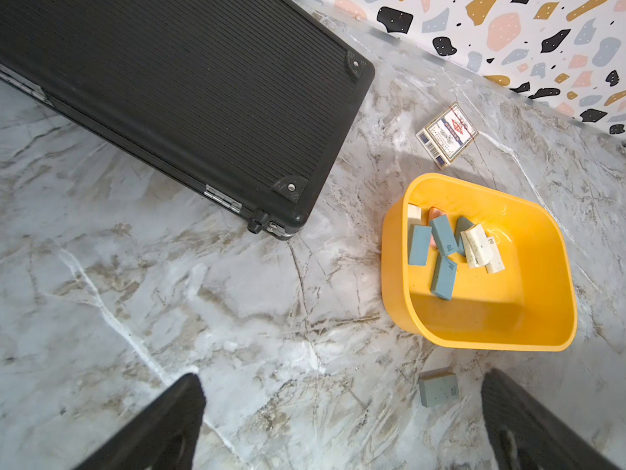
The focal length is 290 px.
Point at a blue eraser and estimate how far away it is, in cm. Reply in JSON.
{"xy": [443, 232], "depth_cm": 34.6}
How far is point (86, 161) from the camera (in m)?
0.247
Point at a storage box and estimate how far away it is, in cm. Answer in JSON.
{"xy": [552, 265], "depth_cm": 37.2}
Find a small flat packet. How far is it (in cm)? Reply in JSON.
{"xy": [446, 133], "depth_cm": 40.4}
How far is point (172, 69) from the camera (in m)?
0.235
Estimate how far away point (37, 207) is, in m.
0.227
